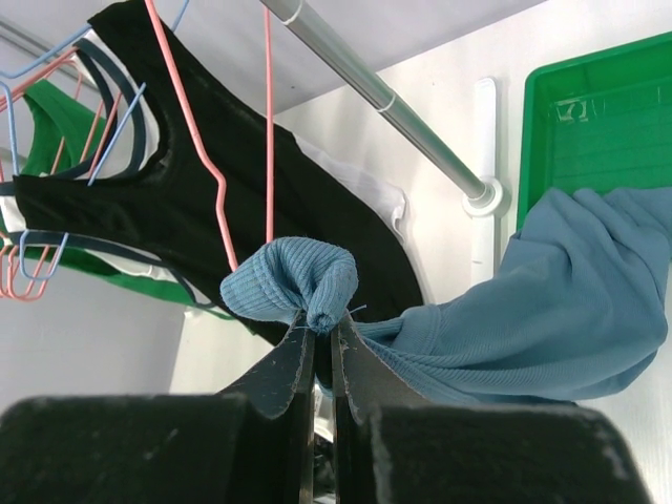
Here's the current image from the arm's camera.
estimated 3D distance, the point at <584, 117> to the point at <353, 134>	0.37 m
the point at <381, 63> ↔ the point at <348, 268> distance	0.72 m
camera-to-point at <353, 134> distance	0.75 m
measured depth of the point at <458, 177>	0.48 m
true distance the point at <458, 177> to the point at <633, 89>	0.24 m
